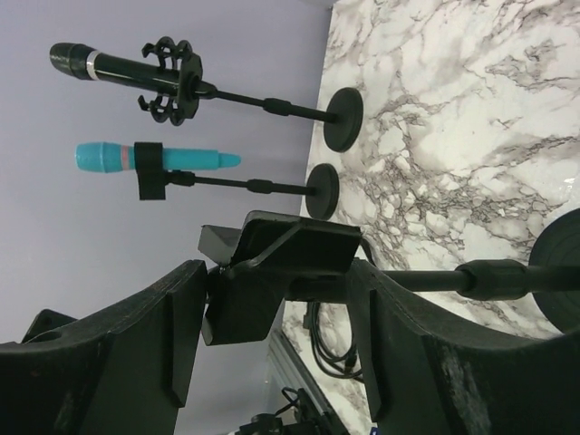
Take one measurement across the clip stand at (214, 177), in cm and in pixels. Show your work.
True size ≈ 33.1 cm
Opposite edges: (136, 169), (339, 192)
Size in pixels = √((339 − 136)² + (192 − 169)²) = 204 px
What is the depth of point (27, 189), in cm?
62.7
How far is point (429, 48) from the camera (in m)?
0.446
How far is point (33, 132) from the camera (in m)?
0.612
